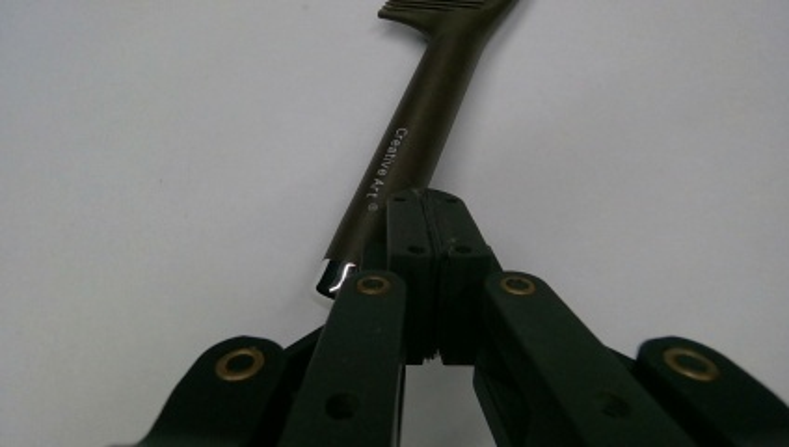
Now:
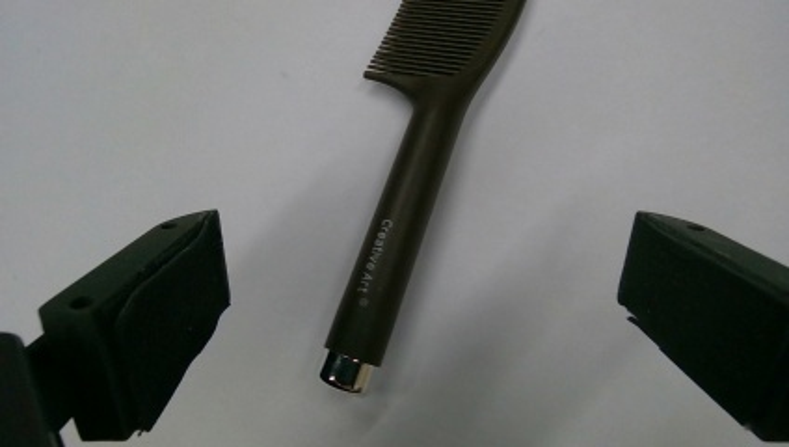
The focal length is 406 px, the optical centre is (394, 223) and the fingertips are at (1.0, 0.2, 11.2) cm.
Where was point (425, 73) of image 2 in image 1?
[441, 7]
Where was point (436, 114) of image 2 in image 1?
[455, 40]
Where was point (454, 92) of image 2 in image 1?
[473, 22]
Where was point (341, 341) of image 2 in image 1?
[344, 248]
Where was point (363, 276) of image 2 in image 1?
[374, 182]
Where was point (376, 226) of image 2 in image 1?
[390, 136]
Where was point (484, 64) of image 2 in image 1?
[504, 3]
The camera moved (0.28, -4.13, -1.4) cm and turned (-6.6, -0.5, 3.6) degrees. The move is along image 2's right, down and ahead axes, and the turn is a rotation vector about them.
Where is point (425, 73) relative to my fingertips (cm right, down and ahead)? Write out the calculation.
Same point in image 1: (441, 7)
Lens distortion: small
Corrected for the turn = (441, 7) rotated by (6.6, 0.5, -3.6) degrees = (432, -60)
Disparity in y = -60 - 73 = -133 px
Pixels from centre = -60 - 223 = -283 px
Depth = (focal length * move down - pixels from centre * move ahead) / disparity = (406 * (-4.13) - (-283) * (-1.4)) / (-133) = (-1676.78 - 396.2) / (-133) = -2072.98 / (-133) = 15.6 cm
Right of the camera = (x - centre x) * depth / focal length = (425 - 394) * 15.6 / 406 = 1.2 cm
Down from the camera = (y - centre y) * depth / focal length = (73 - 223) * 15.6 / 406 = -5.8 cm
From the fingertips = (right, down, depth) - fingertips = (1.2, -5.8, 15.6) - (1.0, 0.2, 11.2) = (0.2, -6.0, 4.4) cm
Is that point where the fingertips would close? no
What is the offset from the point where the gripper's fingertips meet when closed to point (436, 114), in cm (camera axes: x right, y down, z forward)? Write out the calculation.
Same point in image 1: (455, 40)
Lens distortion: small
Corrected for the turn = (455, 40) rotated by (6.6, 0.5, -3.6) degrees = (449, -24)
Disparity in y = -24 - 114 = -138 px
Pixels from centre = -24 - 223 = -247 px
Depth = (focal length * move down - pixels from centre * move ahead) / disparity = (406 * (-4.13) - (-247) * (-1.4)) / (-138) = (-1676.78 - 345.8) / (-138) = -2022.58 / (-138) = 14.7 cm
Right of the camera = (x - centre x) * depth / focal length = (436 - 394) * 14.7 / 406 = 1.5 cm
Down from the camera = (y - centre y) * depth / focal length = (114 - 223) * 14.7 / 406 = -3.9 cm
From the fingertips = (right, down, depth) - fingertips = (1.5, -3.9, 14.7) - (1.0, 0.2, 11.2) = (0.5, -4.1, 3.5) cm
Is that point where the fingertips would close? no
